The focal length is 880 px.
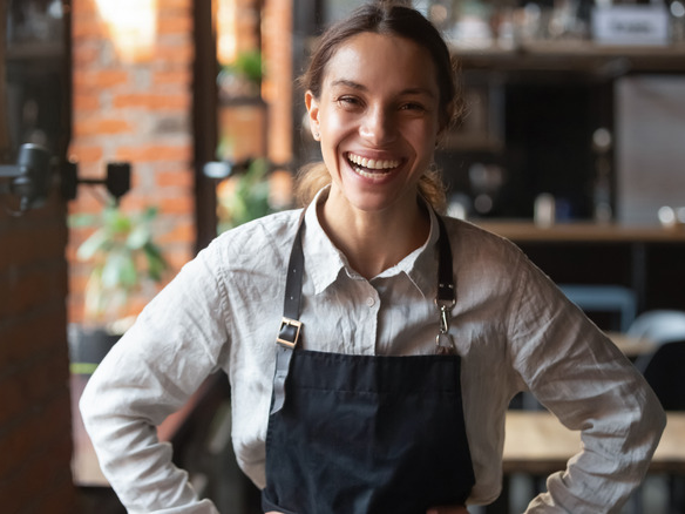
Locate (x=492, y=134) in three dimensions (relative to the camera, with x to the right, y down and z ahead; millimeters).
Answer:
(1174, -963, 6907)

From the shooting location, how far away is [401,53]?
3.76 ft

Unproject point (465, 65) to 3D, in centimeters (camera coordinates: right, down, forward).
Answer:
(81, -127, 583)

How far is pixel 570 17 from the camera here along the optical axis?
5.94 metres

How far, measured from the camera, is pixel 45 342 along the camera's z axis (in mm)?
1409

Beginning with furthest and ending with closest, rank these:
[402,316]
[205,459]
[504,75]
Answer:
[504,75] > [205,459] > [402,316]

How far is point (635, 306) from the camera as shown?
559 centimetres

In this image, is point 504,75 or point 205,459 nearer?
point 205,459

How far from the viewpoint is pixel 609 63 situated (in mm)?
6011

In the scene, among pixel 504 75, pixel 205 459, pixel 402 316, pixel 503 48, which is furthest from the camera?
pixel 504 75

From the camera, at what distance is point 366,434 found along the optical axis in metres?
1.18

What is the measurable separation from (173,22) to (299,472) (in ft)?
7.39

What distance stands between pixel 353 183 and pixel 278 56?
5.60m

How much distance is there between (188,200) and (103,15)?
735 mm

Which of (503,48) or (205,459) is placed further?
(503,48)

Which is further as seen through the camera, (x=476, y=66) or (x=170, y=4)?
(x=476, y=66)

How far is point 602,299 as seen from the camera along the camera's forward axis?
18.3 feet

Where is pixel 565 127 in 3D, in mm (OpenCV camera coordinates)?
(1769, -1026, 6971)

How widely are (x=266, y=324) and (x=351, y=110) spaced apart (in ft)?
1.03

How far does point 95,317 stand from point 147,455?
1820 millimetres

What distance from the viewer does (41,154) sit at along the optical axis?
114cm

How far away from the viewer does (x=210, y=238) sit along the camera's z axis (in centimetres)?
287

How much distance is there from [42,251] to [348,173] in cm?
56
